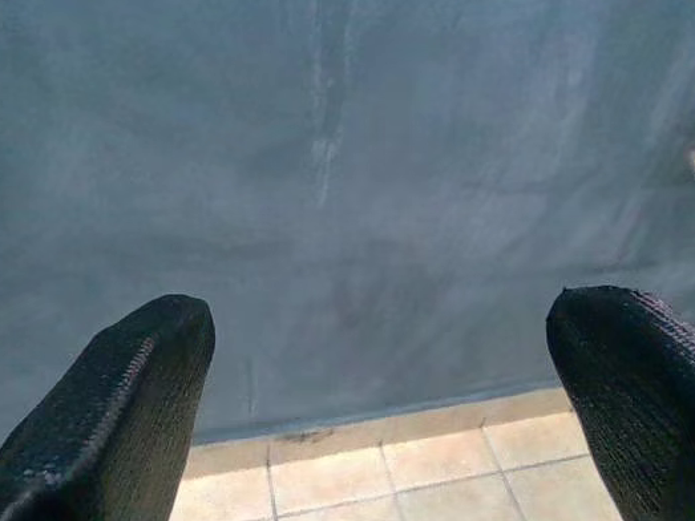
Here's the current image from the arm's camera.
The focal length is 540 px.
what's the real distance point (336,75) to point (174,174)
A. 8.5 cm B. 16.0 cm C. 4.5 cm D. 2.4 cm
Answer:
B. 16.0 cm
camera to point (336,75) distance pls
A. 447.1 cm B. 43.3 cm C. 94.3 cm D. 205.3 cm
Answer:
B. 43.3 cm
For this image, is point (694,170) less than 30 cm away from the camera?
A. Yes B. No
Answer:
B. No
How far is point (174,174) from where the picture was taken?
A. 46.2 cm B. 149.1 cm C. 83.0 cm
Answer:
A. 46.2 cm
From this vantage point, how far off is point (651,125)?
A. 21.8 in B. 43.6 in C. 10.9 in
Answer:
A. 21.8 in
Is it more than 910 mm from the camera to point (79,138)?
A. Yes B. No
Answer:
B. No
